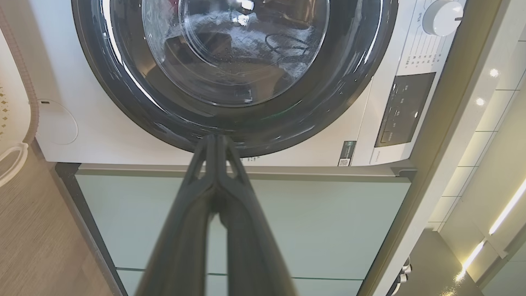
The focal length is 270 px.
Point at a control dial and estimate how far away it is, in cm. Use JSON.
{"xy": [442, 16], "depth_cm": 40.6}
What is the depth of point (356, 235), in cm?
67.5
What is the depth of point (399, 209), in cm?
63.8
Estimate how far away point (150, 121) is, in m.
0.49
